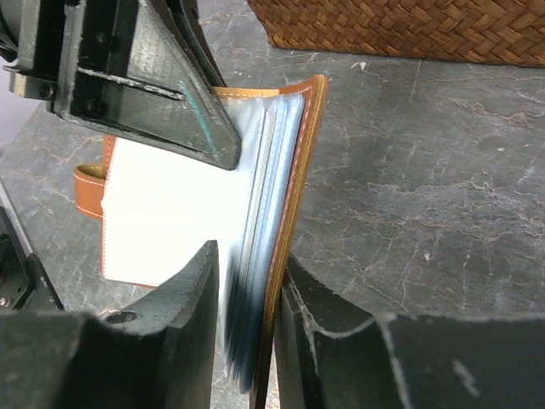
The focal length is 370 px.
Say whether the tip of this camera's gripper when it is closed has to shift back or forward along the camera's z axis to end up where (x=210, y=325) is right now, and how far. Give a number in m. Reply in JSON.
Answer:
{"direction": "back", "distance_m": 0.038}

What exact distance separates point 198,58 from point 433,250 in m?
0.163

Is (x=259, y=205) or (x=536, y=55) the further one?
(x=536, y=55)

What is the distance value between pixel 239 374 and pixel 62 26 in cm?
16.4

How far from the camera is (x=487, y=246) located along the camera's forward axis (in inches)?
8.01

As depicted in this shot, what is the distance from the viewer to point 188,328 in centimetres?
7.2

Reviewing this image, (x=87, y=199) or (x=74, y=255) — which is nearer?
(x=87, y=199)

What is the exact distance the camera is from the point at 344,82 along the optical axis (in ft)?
0.965

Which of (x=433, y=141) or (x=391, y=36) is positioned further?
(x=391, y=36)

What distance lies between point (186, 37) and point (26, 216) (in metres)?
0.416

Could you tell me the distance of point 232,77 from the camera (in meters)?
0.364

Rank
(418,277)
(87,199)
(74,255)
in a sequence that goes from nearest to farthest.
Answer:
(87,199) < (418,277) < (74,255)

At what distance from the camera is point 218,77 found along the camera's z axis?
17.0 centimetres

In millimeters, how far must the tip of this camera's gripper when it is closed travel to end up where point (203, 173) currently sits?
40

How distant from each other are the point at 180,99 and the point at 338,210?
0.137 meters

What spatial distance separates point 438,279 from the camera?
20.8 cm

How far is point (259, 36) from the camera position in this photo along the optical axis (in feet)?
1.216

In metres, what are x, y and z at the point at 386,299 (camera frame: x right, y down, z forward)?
(0.065, 0.055, 0.216)

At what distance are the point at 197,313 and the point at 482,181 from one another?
195mm

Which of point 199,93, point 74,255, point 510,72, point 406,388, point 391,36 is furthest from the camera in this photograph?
point 74,255

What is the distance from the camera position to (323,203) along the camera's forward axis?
26.0 centimetres

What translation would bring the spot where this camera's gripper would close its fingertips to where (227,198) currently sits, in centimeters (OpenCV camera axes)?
(-0.7, -2.0, 0.8)

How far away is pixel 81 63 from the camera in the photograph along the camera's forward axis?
0.501 feet

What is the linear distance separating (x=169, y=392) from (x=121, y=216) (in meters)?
0.131

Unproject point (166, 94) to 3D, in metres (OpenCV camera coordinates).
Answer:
(-0.046, -0.048, 0.156)

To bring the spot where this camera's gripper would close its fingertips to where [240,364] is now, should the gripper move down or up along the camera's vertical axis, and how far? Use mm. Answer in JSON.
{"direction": "down", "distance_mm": 33}

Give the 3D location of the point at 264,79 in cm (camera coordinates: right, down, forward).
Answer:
(-0.8, -11.6, 34.1)
